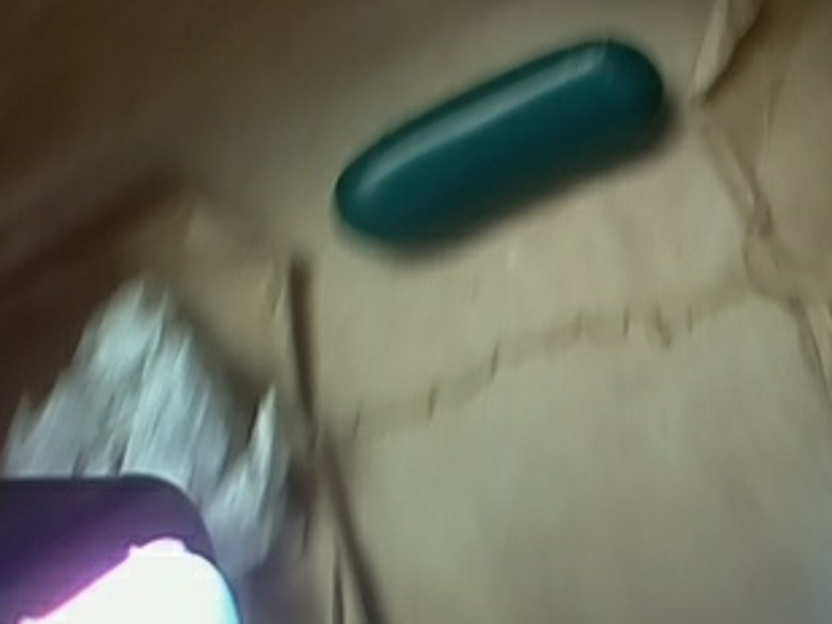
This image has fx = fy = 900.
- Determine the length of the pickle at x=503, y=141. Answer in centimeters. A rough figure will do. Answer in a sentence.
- Measured along its longest side, the pickle at x=503, y=141 is about 7 cm.
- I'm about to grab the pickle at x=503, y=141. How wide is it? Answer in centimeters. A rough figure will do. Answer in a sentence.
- The width across the pickle at x=503, y=141 works out to 3 cm.
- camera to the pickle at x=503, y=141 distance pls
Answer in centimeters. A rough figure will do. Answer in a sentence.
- The pickle at x=503, y=141 appears at a camera distance of 18 cm.
